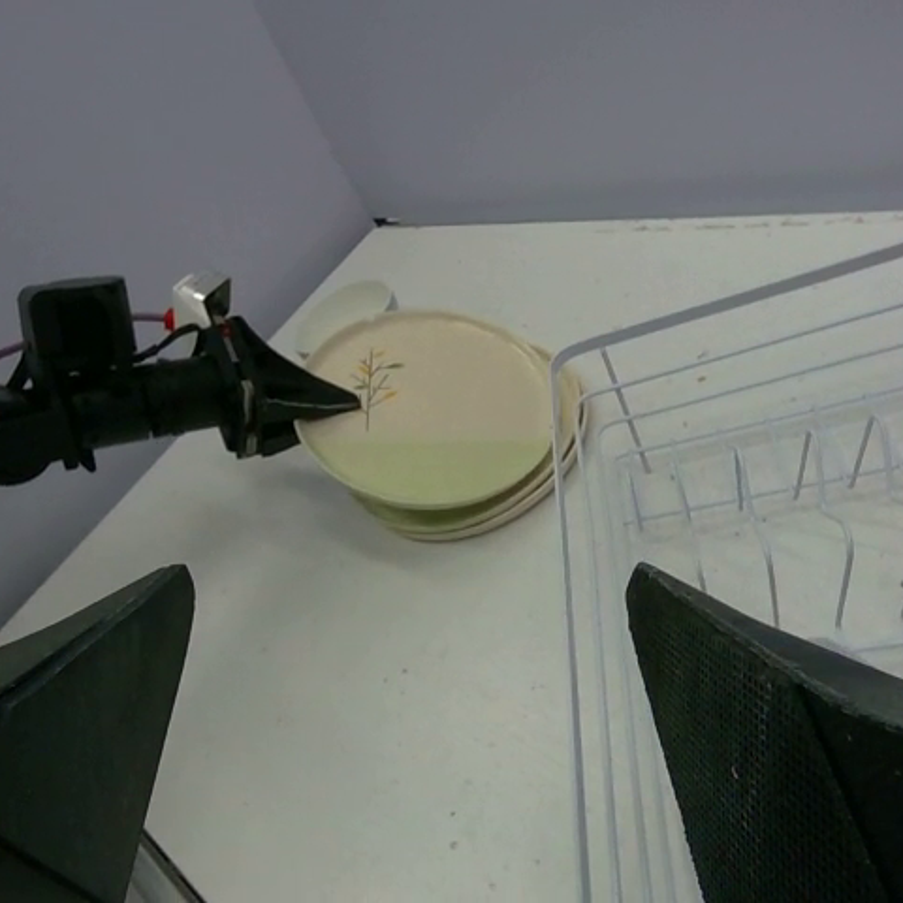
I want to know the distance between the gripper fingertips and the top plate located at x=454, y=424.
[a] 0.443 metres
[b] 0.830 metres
a
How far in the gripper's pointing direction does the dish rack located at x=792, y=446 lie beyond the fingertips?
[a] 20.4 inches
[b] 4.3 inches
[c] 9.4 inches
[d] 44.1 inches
c
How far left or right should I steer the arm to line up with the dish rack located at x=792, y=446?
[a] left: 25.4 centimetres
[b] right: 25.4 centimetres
b
